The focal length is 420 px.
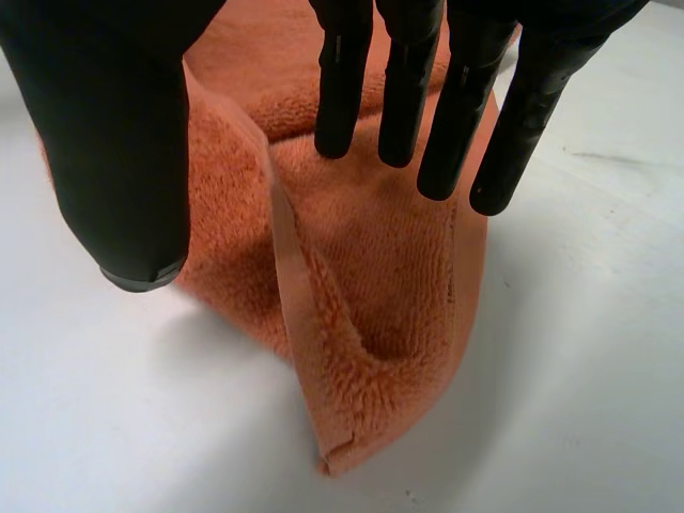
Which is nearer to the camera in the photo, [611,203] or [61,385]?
[61,385]

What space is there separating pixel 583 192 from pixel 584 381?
0.11 meters

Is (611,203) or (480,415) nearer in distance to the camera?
(480,415)

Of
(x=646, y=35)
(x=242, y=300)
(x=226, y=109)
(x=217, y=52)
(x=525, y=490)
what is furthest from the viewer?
(x=646, y=35)

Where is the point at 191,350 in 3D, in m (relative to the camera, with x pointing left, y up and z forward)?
(0.047, -0.031, 0.134)

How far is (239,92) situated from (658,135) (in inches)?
10.24

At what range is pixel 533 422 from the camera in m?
0.12

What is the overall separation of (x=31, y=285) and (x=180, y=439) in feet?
0.27

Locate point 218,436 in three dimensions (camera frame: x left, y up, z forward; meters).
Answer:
(0.034, -0.052, 0.118)

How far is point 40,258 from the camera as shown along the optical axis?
0.15 metres

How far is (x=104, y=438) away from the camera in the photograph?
116 mm

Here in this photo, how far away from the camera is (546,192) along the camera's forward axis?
20.9 cm

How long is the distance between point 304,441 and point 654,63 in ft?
1.43

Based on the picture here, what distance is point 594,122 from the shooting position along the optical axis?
26.9cm

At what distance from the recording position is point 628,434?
125 millimetres

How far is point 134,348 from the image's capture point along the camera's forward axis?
133 mm

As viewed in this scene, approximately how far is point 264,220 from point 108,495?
0.325ft

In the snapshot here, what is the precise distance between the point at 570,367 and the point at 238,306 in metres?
0.11

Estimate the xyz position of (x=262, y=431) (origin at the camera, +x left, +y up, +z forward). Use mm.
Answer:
(22, -51, 119)

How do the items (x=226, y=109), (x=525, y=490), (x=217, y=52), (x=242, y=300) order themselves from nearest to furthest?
(x=525, y=490)
(x=242, y=300)
(x=226, y=109)
(x=217, y=52)

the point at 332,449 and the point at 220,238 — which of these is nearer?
the point at 332,449

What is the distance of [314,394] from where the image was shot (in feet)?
0.39

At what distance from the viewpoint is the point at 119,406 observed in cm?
12.2
